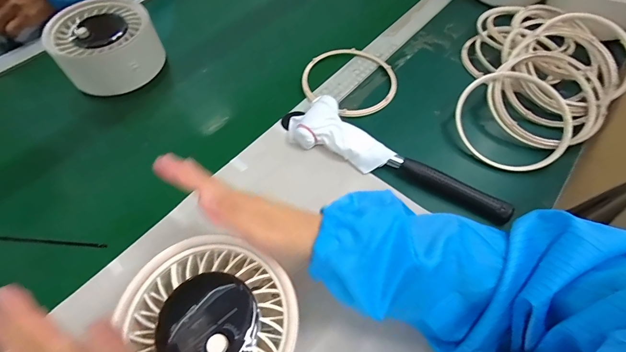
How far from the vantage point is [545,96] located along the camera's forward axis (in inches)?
17.53

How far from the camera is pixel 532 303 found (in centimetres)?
23.2

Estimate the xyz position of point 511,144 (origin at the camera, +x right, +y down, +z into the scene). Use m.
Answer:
(0.261, -0.041, 0.435)

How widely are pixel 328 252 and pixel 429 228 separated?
0.085 metres

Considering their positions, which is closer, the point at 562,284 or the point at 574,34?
the point at 562,284

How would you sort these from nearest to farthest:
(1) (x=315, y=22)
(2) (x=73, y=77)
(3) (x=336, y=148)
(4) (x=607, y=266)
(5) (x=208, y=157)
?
1. (4) (x=607, y=266)
2. (3) (x=336, y=148)
3. (2) (x=73, y=77)
4. (1) (x=315, y=22)
5. (5) (x=208, y=157)

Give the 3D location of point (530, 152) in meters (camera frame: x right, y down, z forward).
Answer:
(0.279, -0.030, 0.424)

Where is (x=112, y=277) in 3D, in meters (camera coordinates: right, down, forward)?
(-0.203, 0.103, 0.334)

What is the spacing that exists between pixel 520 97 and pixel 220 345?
19.21 inches

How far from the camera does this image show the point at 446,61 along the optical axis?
20.65 inches

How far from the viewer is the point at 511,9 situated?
0.563m

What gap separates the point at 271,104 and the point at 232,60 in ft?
0.565

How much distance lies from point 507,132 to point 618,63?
18.3 cm

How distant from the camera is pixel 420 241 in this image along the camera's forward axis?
0.247 m

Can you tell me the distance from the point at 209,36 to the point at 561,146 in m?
0.876

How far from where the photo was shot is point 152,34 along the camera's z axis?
19.84 inches

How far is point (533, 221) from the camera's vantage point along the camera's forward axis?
0.879 feet

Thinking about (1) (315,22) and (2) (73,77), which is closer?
(2) (73,77)

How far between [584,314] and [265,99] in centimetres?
95.7

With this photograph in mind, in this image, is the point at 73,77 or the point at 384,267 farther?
the point at 73,77

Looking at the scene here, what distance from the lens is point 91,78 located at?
473 millimetres

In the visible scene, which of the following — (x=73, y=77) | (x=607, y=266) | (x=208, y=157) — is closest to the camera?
(x=607, y=266)

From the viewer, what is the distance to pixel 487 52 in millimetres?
511
